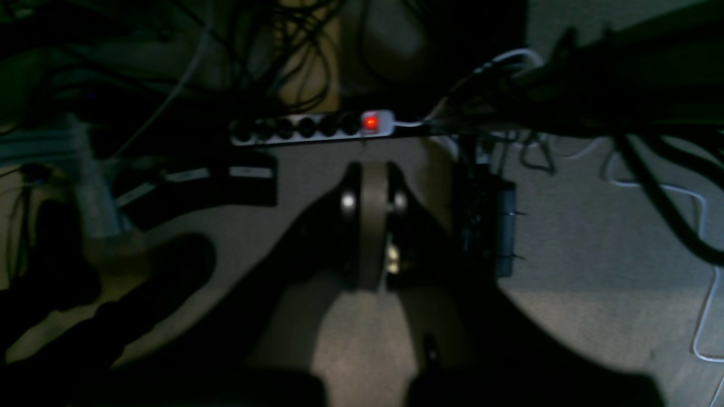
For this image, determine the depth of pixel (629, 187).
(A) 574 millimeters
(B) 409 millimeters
A
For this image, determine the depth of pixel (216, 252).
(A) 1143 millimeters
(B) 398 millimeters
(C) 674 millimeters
C
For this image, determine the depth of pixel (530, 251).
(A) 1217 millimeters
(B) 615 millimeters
B
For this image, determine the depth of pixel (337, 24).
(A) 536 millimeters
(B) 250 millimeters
A
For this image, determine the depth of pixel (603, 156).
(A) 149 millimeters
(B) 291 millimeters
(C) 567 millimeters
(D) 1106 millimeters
C
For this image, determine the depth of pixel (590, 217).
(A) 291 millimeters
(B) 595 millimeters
B
